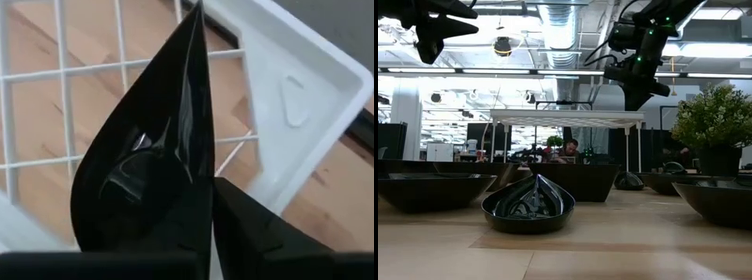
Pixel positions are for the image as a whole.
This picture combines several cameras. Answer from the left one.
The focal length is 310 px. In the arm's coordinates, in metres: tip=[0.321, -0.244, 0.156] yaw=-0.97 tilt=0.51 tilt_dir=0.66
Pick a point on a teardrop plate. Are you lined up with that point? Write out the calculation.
Teardrop plate: at (154, 163)
Spot straight below the gripper: (201, 185)
Gap right in the image ~ -0.020 m
Gap up in the image ~ 0.009 m
Image right, in the arm's axes = (cos(yaw), sin(yaw)) = (cos(-0.97), sin(-0.97)) = (0.565, -0.825)
Image up, in the arm's axes = (-sin(yaw), cos(yaw)) = (0.825, 0.565)
Move = gap right * image right + gap up * image up = -0.020 * (0.565, -0.825) + 0.009 * (0.825, 0.565) = (-0.004, 0.022) m
New position = tip + move = (0.321, -0.244) + (-0.004, 0.022) = (0.317, -0.222) m
Length of the move = sqrt((-0.004)**2 + 0.022**2) = 0.022 m
Lined up (within 0.02 m)? 0.022 >= 0.02, so no
